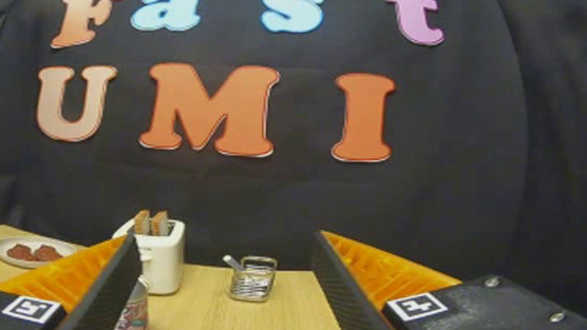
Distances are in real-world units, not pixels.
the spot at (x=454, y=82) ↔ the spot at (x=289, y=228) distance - 70.1 centimetres
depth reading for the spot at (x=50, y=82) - 89.0 centimetres
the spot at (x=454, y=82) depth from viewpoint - 97.2 centimetres
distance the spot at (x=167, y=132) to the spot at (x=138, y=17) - 44.5 centimetres
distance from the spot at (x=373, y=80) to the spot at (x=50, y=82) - 102.3 centimetres
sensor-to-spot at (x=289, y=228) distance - 95.5 centimetres
